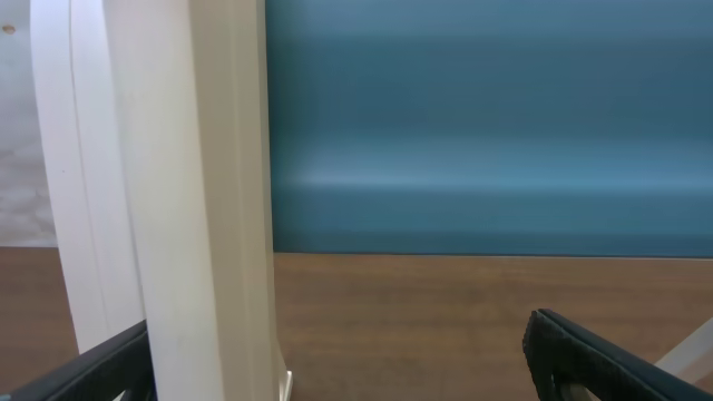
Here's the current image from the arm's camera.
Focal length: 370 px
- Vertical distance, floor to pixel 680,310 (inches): 0.0
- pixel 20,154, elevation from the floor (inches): 5.0
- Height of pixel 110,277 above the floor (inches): 8.1
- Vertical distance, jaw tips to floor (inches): 7.7
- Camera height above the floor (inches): 10.6
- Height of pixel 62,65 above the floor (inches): 10.2
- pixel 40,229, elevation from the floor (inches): 1.2
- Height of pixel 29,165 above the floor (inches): 4.5
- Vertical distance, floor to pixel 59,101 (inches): 9.8
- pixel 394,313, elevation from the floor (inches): 0.0
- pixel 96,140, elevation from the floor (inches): 9.5
